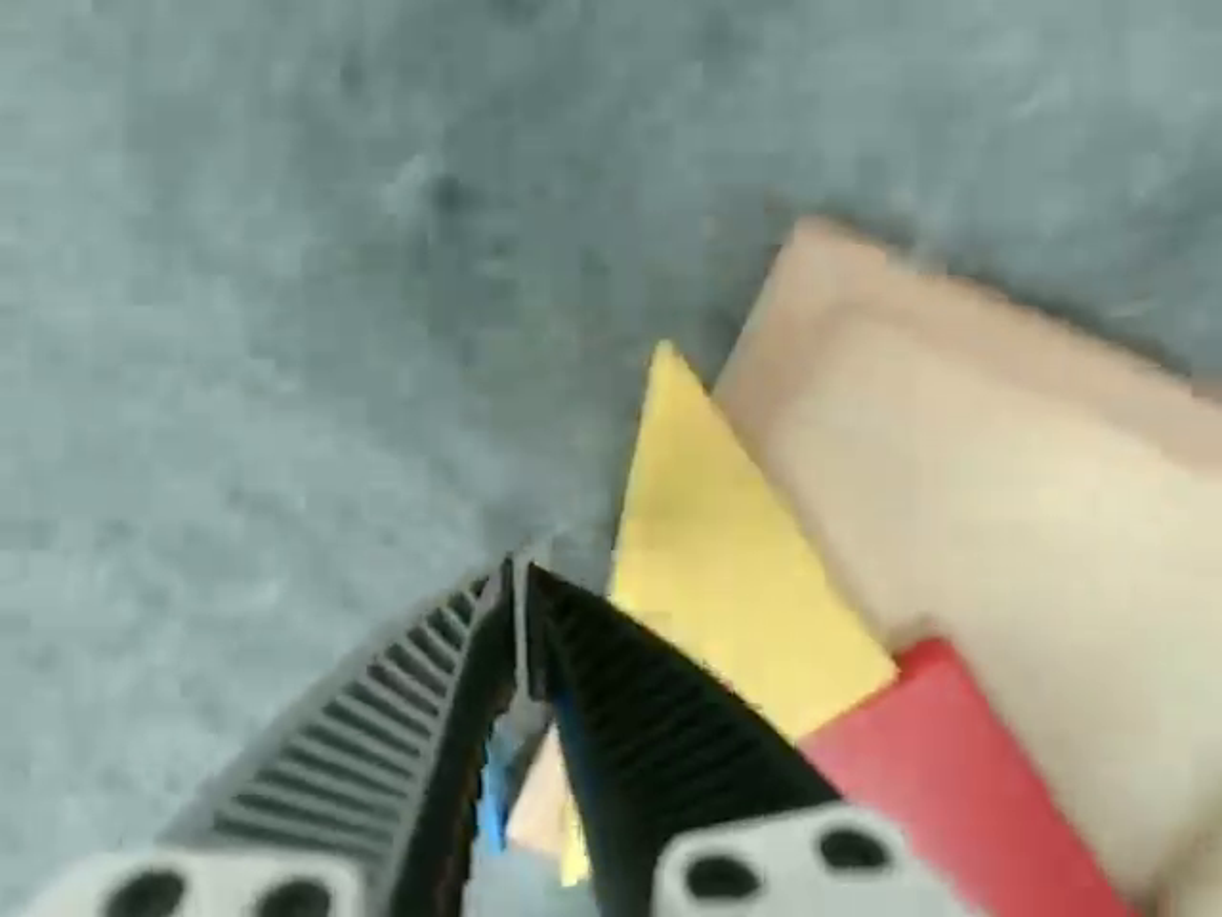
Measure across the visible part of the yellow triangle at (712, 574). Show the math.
Physical span ≈ 6.1 cm
Edges: (633, 459), (818, 726)
Apparent span = √((818 - 633)² + (726 - 459)²) = 325 px
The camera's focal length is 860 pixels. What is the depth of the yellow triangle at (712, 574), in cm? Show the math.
Distance = focal length × physical span / apparent span = 860 × 6.1 / 325 = 16.1 cm
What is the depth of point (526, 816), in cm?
17.8
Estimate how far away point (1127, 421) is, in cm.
13.8
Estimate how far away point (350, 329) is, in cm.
16.2
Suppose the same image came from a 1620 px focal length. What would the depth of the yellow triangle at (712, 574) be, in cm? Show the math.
Distance = focal length × physical span / apparent span = 1620 × 6.1 / 325 = 30.4 cm
